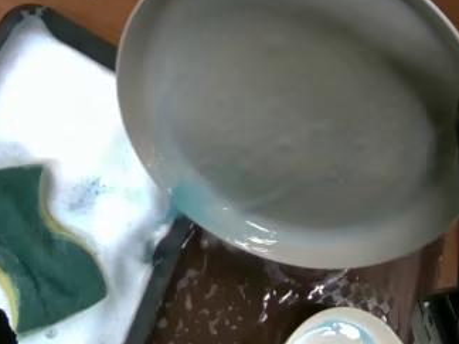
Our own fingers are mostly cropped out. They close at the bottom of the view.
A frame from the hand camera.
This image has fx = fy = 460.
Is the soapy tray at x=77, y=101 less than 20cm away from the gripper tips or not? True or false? false
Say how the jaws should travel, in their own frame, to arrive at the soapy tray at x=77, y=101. left by 13.3cm / down by 3.7cm / forward by 27.5cm
